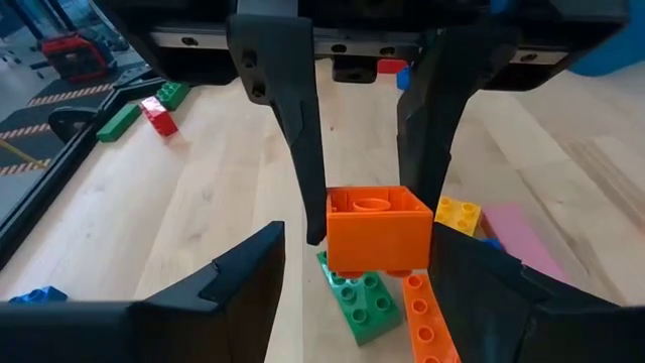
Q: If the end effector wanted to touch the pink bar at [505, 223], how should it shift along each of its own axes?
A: 0.117 meters right / 0.048 meters down / 0.110 meters forward.
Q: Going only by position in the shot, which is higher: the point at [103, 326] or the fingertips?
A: The fingertips.
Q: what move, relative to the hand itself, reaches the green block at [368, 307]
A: 0.016 meters right / 0.084 meters down / 0.066 meters forward.
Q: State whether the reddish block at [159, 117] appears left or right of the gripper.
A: Left.
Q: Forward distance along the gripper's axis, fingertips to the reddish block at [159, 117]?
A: 0.329 meters.
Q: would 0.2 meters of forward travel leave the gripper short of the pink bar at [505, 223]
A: No.
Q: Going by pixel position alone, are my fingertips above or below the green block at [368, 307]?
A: Above.
